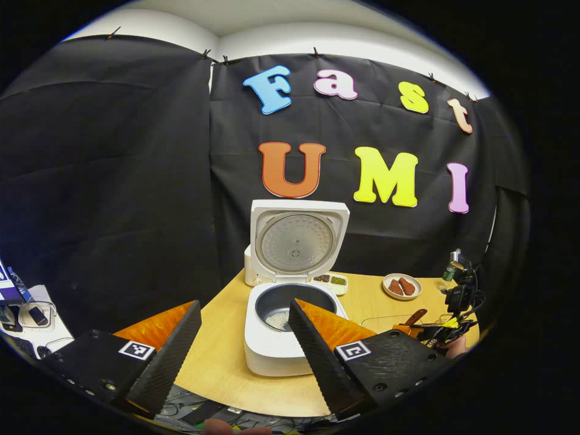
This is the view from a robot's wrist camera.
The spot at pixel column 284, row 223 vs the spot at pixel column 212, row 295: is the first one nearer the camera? yes
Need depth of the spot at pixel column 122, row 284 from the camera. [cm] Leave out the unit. 51.8
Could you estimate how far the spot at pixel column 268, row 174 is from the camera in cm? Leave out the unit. 89.6
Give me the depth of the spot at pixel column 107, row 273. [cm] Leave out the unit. 45.8
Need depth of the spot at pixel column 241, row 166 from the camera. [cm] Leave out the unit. 88.8
